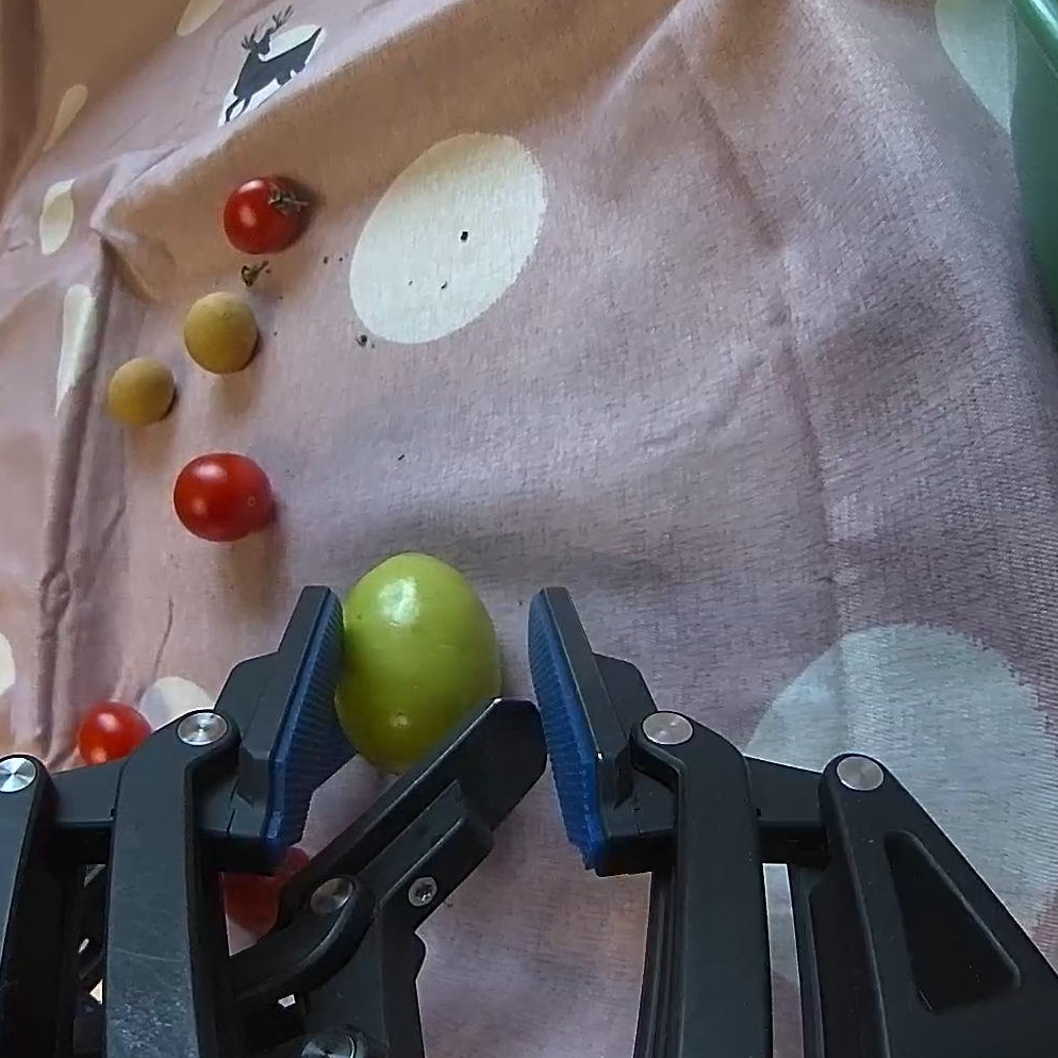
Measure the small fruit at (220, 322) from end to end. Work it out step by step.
Actual size ≈ 2.8 cm
Edges: (220, 292), (220, 374)
Size in the image = 374 − 292 = 82 px
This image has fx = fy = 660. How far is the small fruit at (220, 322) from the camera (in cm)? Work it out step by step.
Distance from the camera = focal length × actual size ÷ size in the image = 660 × 2.8 ÷ 82 = 22.5 cm
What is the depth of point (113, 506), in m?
0.228
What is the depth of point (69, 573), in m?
0.210
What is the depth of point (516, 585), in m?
0.140
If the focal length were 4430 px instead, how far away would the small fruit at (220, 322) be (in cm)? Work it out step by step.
Distance from the camera = focal length × actual size ÷ size in the image = 4430 × 2.8 ÷ 82 = 151.3 cm
